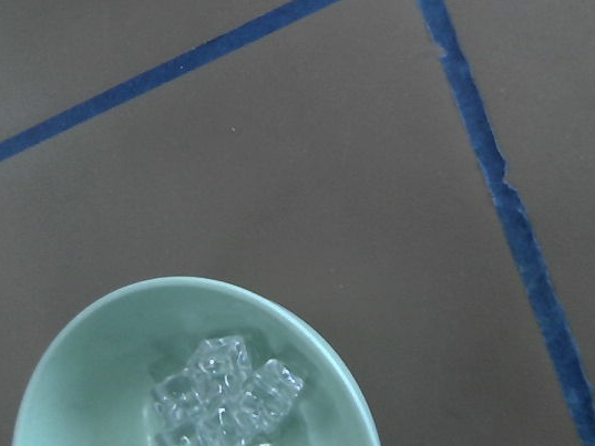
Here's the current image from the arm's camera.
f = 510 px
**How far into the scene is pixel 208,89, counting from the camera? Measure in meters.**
0.239 meters

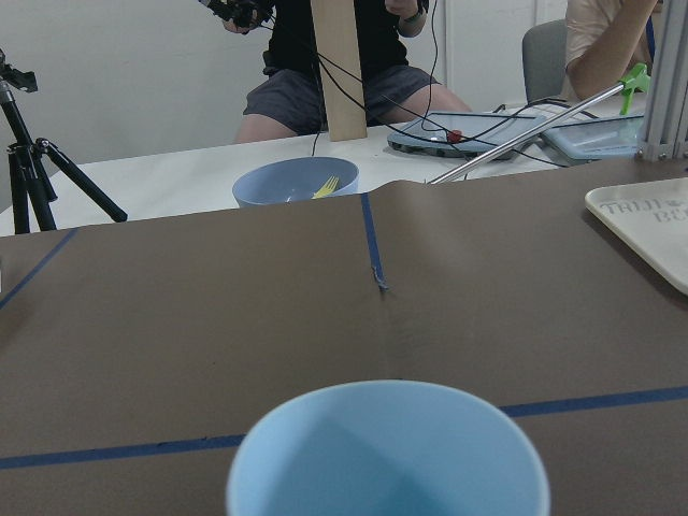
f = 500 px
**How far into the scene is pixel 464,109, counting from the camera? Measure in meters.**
1.326 meters

